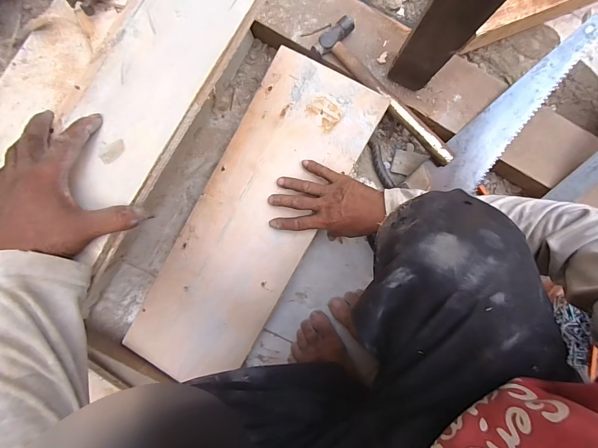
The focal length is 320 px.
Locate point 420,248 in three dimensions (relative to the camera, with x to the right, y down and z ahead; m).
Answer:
(0.088, 0.018, 0.232)

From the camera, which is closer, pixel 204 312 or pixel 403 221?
pixel 403 221

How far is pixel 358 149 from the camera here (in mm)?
507

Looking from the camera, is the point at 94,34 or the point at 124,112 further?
the point at 94,34

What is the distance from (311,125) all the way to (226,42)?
20.9cm

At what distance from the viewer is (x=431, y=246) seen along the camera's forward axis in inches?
9.00

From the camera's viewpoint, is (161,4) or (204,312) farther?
(204,312)

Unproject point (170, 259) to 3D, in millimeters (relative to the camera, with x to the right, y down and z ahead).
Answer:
(-220, 62, 549)

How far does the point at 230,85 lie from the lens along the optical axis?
576 millimetres

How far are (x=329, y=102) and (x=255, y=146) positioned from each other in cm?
14.0

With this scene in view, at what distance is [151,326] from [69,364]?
278 millimetres

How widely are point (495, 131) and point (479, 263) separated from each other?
41.3 centimetres

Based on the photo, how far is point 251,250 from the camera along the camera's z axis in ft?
1.718

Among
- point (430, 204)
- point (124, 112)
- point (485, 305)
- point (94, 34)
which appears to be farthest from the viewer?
point (94, 34)

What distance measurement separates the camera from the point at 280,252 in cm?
52.2

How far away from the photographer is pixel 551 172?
549 mm

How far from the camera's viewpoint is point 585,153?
0.535 meters

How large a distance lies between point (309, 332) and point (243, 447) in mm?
298

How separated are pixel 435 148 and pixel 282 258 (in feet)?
1.015

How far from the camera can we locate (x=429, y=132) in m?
0.522

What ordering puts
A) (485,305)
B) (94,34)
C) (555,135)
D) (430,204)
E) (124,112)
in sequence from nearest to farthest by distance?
(485,305) < (430,204) < (124,112) < (94,34) < (555,135)

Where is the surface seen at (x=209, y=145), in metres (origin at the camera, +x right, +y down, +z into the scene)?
(-0.162, -0.142, 0.580)

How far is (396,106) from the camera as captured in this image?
51.5cm
